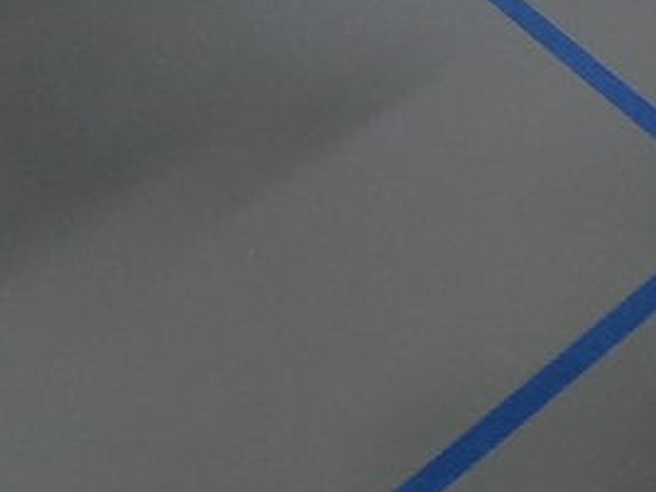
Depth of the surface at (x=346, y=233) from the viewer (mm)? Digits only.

422

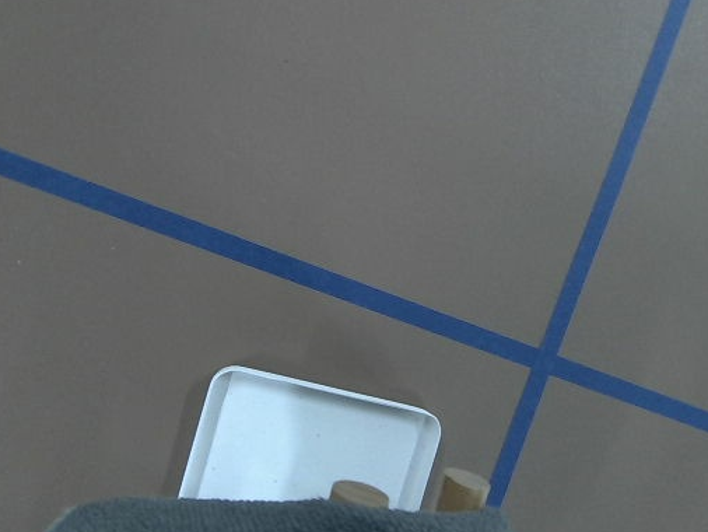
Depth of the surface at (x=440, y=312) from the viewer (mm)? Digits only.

297

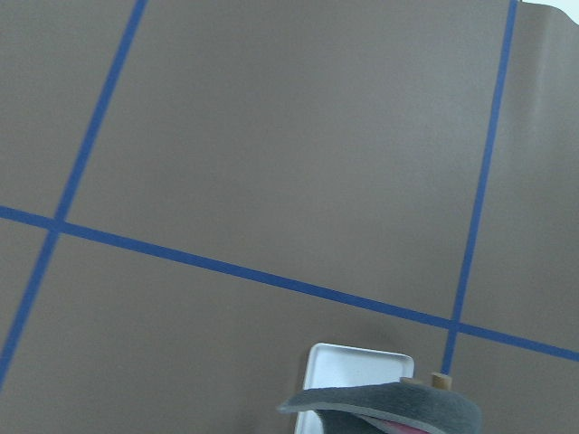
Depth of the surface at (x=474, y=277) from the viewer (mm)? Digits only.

452

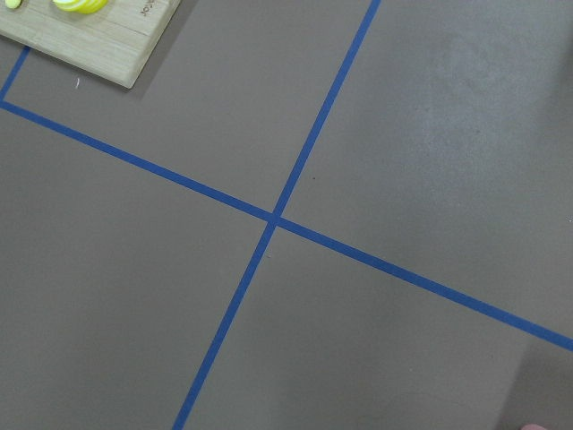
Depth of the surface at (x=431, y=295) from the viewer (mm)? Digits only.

398

